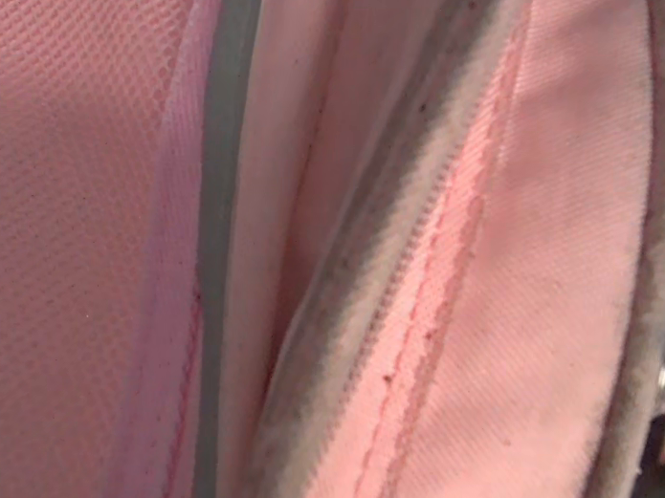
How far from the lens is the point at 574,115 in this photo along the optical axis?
115 millimetres

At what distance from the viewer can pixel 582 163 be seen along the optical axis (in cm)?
11.4

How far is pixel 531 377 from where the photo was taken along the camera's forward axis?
4.41 inches

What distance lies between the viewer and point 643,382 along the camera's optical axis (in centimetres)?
11.4

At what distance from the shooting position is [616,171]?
11.4cm

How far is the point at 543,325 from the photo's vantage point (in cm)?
11.2

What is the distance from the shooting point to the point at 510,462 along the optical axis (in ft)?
0.37

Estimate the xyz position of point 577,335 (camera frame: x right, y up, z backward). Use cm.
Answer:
(3.8, -1.3, -11.3)

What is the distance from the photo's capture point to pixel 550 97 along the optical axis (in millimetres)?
115

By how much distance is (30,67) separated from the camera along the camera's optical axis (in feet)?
0.39
